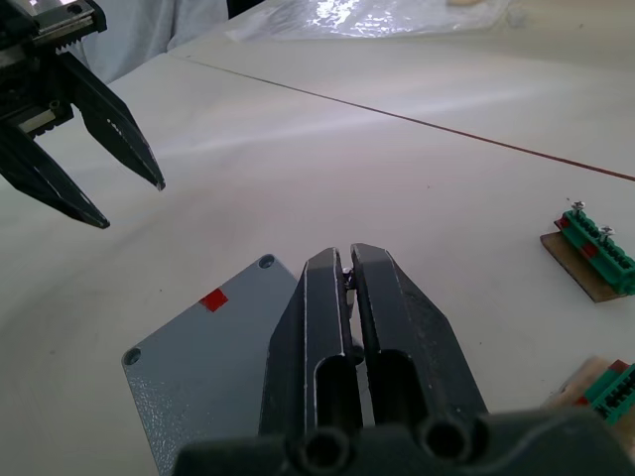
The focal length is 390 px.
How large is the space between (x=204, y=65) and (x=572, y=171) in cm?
39.5

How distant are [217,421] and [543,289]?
15.3cm

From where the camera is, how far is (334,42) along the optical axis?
0.421m

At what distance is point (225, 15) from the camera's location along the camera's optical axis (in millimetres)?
689

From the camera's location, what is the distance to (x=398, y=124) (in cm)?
29.3

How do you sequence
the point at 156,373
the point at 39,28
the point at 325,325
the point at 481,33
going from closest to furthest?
the point at 325,325 < the point at 156,373 < the point at 39,28 < the point at 481,33

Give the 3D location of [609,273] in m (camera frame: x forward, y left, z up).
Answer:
(0.171, -0.130, -0.017)

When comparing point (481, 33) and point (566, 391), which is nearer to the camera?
point (566, 391)

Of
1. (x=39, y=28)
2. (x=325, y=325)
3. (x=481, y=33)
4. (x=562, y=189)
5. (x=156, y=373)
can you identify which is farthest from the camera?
(x=481, y=33)

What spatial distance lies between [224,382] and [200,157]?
0.231 metres

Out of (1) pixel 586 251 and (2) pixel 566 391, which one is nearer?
(2) pixel 566 391

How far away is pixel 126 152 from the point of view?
18.8cm

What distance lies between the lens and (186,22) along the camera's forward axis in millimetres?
661

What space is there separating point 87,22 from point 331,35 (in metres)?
0.324

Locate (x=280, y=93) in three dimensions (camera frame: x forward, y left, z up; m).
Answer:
(0.364, 0.035, 0.133)

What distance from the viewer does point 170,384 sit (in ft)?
0.399

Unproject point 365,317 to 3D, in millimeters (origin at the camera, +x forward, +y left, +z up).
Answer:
(71, -9, -15)

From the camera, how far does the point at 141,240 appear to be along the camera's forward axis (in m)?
0.254

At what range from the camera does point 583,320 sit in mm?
165

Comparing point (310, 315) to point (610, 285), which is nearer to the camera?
point (310, 315)

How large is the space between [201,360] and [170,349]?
0.045 ft

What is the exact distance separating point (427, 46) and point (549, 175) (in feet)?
0.687

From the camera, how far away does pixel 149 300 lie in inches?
8.61
